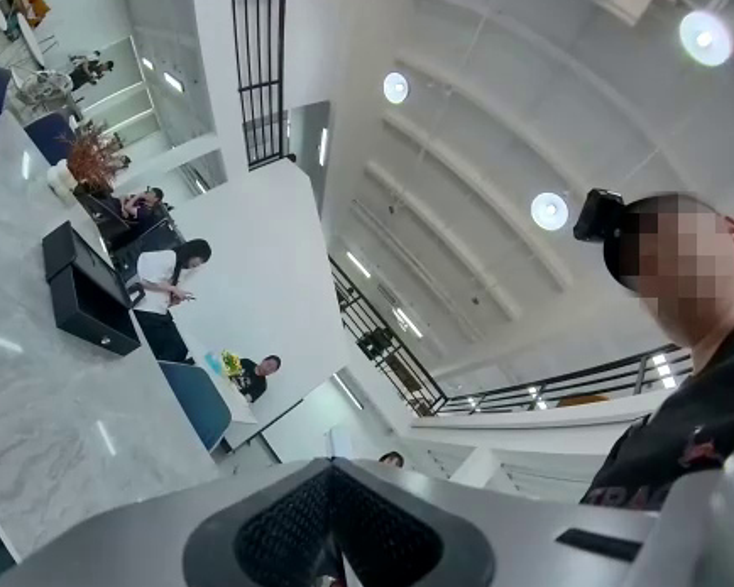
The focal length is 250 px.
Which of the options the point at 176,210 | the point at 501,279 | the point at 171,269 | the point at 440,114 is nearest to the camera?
the point at 171,269

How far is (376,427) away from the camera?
437.0cm

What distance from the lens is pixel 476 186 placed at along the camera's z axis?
4364mm

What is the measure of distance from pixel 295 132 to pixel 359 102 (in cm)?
139.4

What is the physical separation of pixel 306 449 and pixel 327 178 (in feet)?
18.679

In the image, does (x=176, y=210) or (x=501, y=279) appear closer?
(x=176, y=210)

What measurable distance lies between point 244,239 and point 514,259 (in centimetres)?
454.0

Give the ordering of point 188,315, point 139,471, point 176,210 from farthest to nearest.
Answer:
point 176,210 → point 188,315 → point 139,471

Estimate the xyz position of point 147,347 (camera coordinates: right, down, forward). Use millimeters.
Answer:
(-704, 158, 633)

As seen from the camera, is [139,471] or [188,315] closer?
[139,471]

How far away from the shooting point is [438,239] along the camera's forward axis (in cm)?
543.0

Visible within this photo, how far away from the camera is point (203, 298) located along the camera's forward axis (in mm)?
2959

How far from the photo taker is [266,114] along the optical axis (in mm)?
3683

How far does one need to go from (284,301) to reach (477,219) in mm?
3728

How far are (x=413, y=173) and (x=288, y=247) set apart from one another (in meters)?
3.138

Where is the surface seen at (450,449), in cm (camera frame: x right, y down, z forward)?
(115.7, 199.1, 294.6)

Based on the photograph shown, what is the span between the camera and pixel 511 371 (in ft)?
15.265

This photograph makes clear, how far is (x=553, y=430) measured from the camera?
5.972 ft

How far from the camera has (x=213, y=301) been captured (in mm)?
3008

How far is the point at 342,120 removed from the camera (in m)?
4.741

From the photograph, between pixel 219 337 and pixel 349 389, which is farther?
pixel 349 389

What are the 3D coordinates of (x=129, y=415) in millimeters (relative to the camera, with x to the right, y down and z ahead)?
(-451, 223, 326)

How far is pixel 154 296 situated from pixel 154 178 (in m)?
2.836
